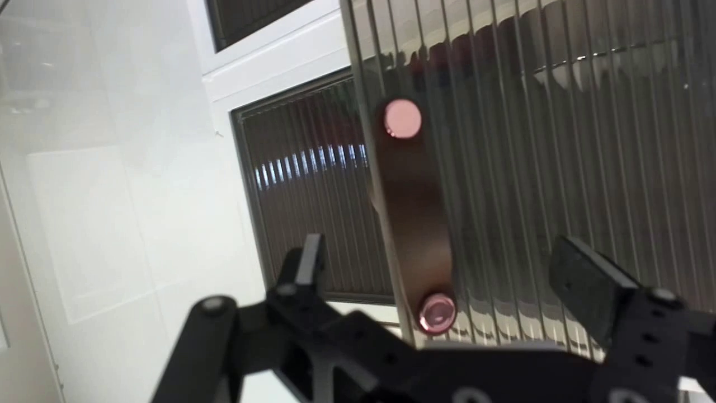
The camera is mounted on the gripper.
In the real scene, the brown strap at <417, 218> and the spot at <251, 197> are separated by 20.2 cm, point to point.
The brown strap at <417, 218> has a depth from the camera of 31.5 cm.
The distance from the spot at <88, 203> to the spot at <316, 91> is 134.5 cm.
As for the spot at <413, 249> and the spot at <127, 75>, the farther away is the spot at <127, 75>.
